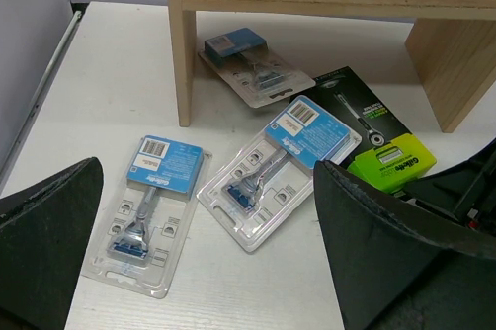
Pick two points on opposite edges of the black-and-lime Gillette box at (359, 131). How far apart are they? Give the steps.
Real size ≈ 17.2 cm
Endpoints: (315, 85), (407, 181)
Size in the image = √((407 − 315)² + (181 − 85)²) = 133 px
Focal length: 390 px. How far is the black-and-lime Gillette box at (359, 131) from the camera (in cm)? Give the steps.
Distance = focal length × real size / size in the image = 390 × 17.2 / 133 = 50.4 cm
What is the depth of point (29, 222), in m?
0.093
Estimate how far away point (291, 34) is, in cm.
69.4
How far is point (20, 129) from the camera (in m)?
0.588
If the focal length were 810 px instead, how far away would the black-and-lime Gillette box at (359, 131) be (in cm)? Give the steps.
Distance = focal length × real size / size in the image = 810 × 17.2 / 133 = 104.8 cm
